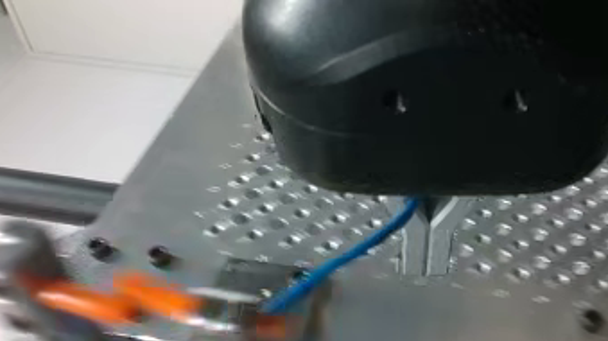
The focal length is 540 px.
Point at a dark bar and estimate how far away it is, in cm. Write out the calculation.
Position in the image: (52, 198)
Opposite edges: (52, 219), (58, 177)
Size in pixels = √((58 - 52)² + (219 - 177)²) = 42 px
Actual size ≈ 2.7 cm
Depth = focal length · actual size / size in pixels = 540 · 2.7 / 42 = 34.7 cm
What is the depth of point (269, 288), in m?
0.26
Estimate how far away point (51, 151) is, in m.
1.35
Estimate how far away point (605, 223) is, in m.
0.31
